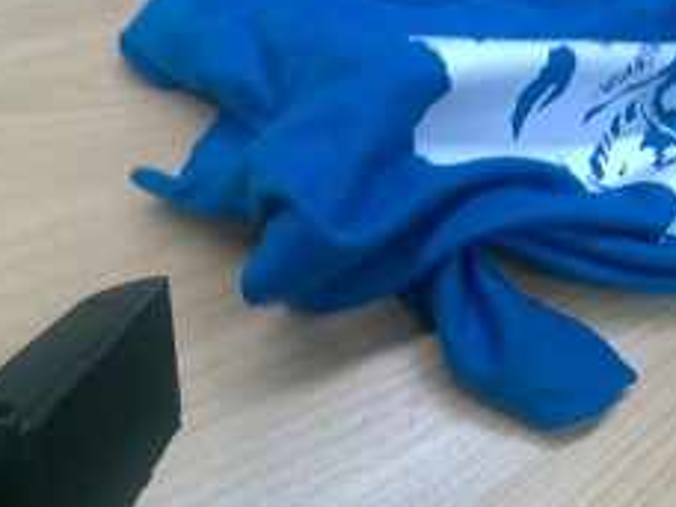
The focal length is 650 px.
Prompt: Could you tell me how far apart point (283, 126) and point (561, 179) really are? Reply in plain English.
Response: About 3.2 inches, straight-line.

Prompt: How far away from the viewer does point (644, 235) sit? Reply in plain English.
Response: It's roughly 7.2 inches from the lens.

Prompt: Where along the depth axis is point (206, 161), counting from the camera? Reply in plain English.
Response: Around 8.6 inches.

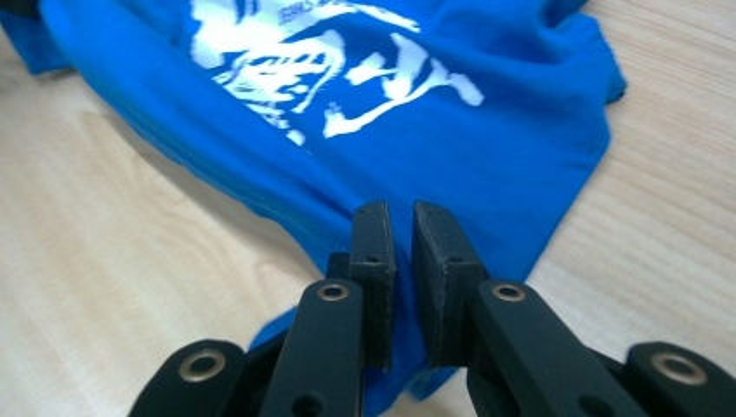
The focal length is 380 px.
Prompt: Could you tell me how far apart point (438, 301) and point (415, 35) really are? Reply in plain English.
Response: About 6.0 inches, straight-line.

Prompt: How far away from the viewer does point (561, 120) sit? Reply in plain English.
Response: It's roughly 6.0 inches from the lens.

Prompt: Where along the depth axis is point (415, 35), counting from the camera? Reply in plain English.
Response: Around 7.4 inches.

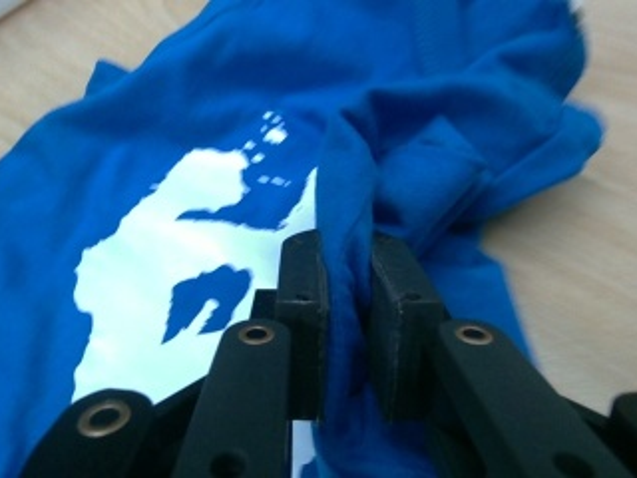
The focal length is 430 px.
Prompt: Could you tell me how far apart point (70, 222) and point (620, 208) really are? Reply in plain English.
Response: About 7.2 inches, straight-line.

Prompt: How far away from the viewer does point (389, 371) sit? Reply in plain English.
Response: It's roughly 3.0 inches from the lens.

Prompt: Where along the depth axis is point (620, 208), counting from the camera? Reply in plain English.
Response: Around 5.4 inches.

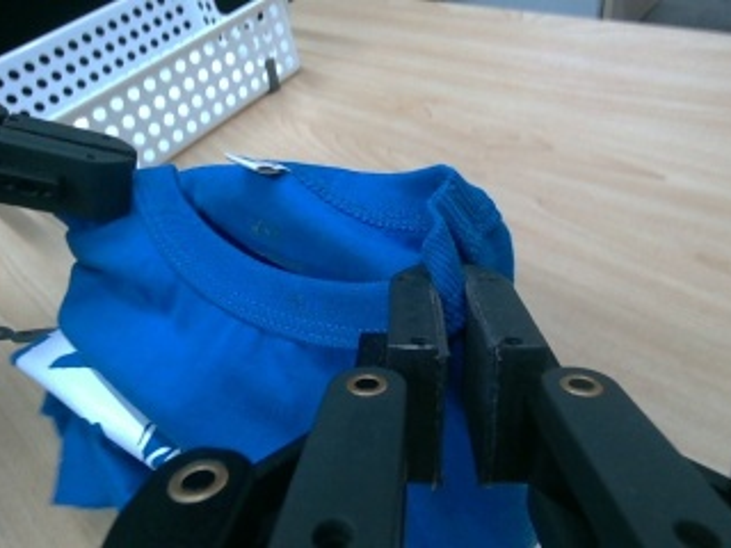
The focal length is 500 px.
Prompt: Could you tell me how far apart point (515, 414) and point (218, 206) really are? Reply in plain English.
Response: About 4.4 inches, straight-line.

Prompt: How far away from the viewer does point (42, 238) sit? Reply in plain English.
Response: It's roughly 15.1 inches from the lens.

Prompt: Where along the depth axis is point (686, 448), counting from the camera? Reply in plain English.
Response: Around 7.2 inches.

